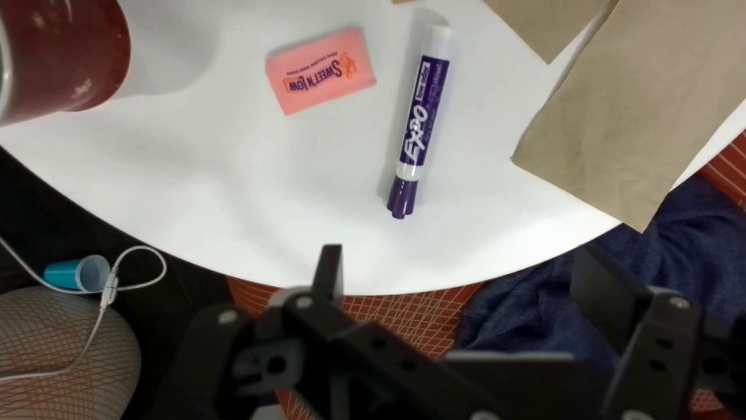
the pink packet overall length (mm)	62
deeper of the red cup and the pink packet	pink packet
